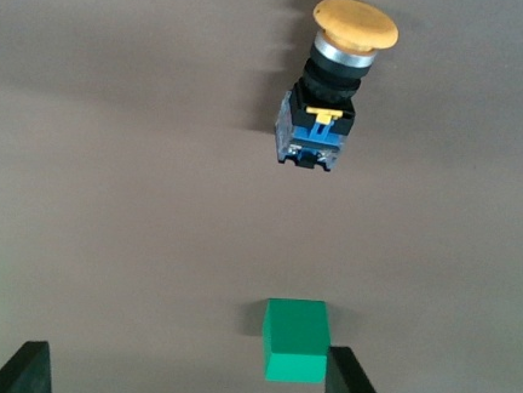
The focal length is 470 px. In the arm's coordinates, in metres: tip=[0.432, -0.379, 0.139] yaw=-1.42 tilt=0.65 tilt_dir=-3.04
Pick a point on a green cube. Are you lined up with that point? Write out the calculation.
Green cube: pixel (296, 330)
Where the gripper would land if lowered straight down: (207, 127)
Gap right in the picture ≈ 0.067 m
Gap up in the picture ≈ -0.181 m
Picture right, in the arm's axes = (cos(yaw), sin(yaw)) = (cos(-1.42), sin(-1.42)) = (0.150, -0.989)
Picture up, in the arm's axes = (-sin(yaw), cos(yaw)) = (0.989, 0.150)
Move = gap right × picture right + gap up × picture up = 0.067 × (0.150, -0.989) + (-0.181) × (0.989, 0.150) = (-0.169, -0.093) m
Target = tip + move = (0.432, -0.379) + (-0.169, -0.093) = (0.263, -0.472) m
Length of the move = √((-0.169)² + (-0.093)²) = 0.193 m
Lined up (within 0.02 m)? 0.193 ≥ 0.02, so no
